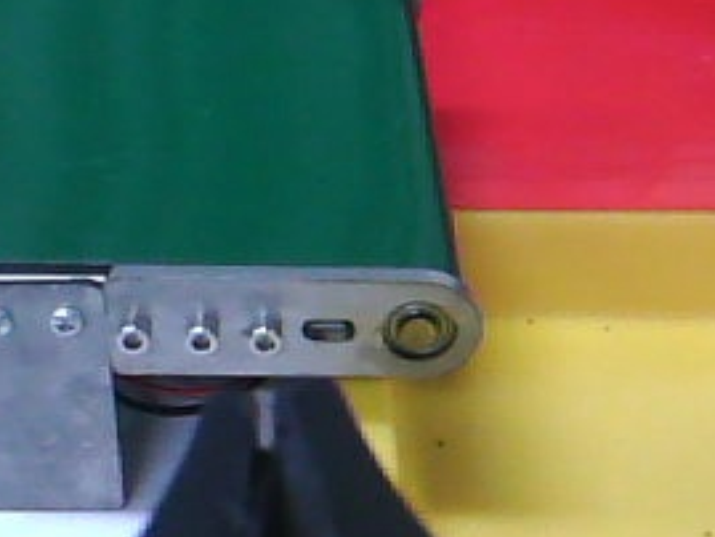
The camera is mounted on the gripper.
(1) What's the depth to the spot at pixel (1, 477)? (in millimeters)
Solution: Somewhere near 315 millimeters.
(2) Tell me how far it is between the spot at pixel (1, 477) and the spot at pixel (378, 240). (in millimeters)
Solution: Best guess: 107 millimeters.
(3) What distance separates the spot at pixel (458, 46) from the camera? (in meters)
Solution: Looks like 0.511 meters.
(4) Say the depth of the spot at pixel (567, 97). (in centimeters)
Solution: It's 48.2 centimeters away.
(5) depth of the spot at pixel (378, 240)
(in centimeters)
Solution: Maybe 29.6 centimeters.
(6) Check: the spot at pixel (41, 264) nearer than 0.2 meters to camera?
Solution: No
